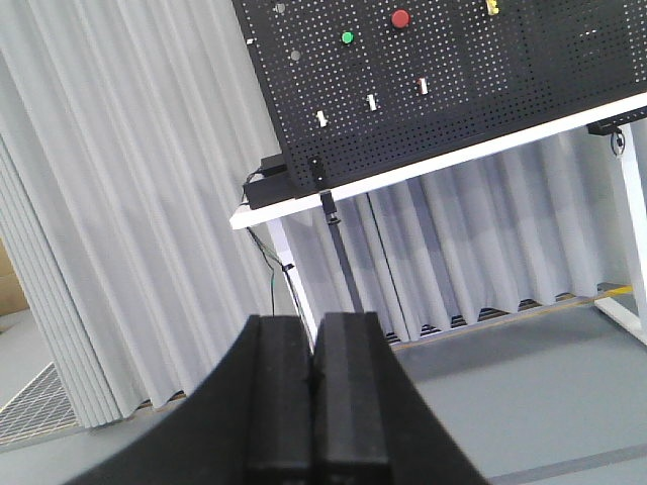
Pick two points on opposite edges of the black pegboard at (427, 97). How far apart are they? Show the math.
Physical size ≈ 85.8 cm
Edge pixels: (265, 97), (624, 97)
Apparent size = 624 - 265 = 359 px
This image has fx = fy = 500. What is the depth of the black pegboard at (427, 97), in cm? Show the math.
Distance = focal length · physical size / apparent size = 500 · 85.8 / 359 = 119.5 cm
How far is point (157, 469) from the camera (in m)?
0.064
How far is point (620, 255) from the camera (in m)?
1.975
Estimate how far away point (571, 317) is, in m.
1.944
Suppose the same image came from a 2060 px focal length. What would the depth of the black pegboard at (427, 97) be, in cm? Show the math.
Distance = focal length · physical size / apparent size = 2060 · 85.8 / 359 = 492.3 cm
